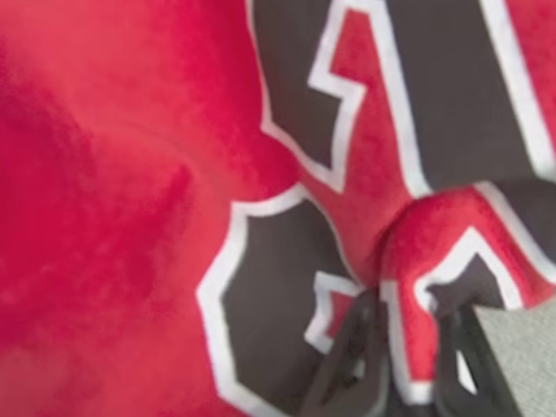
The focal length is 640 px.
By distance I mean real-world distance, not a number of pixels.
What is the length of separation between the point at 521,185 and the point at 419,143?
0.049ft

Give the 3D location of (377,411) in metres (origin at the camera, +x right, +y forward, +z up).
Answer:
(0.012, 0.074, -0.024)

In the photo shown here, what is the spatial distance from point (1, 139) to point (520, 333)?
6.52 inches

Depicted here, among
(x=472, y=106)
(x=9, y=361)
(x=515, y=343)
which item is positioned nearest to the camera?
(x=472, y=106)

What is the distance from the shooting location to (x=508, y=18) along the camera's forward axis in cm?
8.0

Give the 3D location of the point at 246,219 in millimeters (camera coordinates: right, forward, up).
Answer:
(-5, 101, -2)

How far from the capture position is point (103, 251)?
10.6cm

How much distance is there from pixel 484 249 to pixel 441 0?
3.4cm

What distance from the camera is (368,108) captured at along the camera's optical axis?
88mm

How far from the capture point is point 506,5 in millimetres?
80

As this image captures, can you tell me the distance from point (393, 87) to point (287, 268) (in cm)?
3.2

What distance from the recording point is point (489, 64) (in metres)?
0.080

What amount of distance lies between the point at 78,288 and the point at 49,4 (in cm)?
4.6

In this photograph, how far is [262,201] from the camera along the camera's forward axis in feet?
0.340

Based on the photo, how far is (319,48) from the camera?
9.3 centimetres

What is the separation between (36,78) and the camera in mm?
105

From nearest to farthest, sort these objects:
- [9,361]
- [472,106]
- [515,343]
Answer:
1. [472,106]
2. [9,361]
3. [515,343]

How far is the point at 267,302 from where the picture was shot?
0.101 metres

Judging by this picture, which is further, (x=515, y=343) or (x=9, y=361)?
(x=515, y=343)

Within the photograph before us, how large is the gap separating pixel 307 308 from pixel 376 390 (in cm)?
2.4

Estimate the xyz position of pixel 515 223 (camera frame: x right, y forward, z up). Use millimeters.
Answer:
(33, 86, -2)

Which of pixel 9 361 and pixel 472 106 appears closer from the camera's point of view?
pixel 472 106
